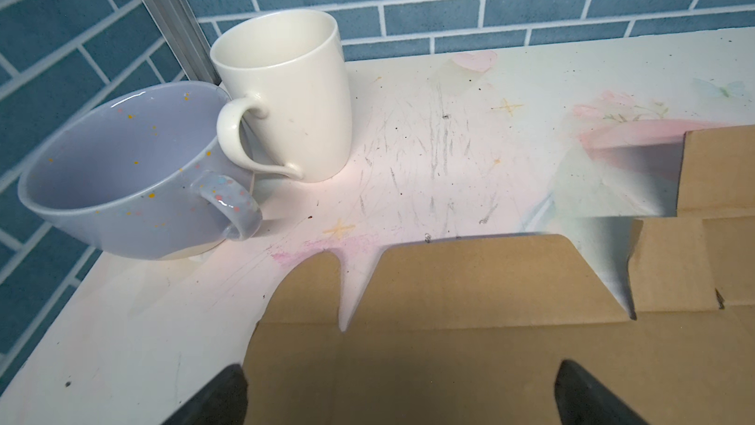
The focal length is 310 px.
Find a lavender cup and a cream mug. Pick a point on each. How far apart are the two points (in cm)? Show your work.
Lavender cup: pixel (123, 165), depth ≈ 23.0 cm
Cream mug: pixel (291, 92), depth ≈ 19.1 cm
Gap in the image plane ≈ 14.2 cm
Depth gap = 23.0 − 19.1 = 3.9 cm
Distance = √(gap in the image plane² + depth gap²) = √(14.2² + 3.9²) = 14.7 cm
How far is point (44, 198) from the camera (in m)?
0.177
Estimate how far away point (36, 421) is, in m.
0.169
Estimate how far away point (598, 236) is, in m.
0.208
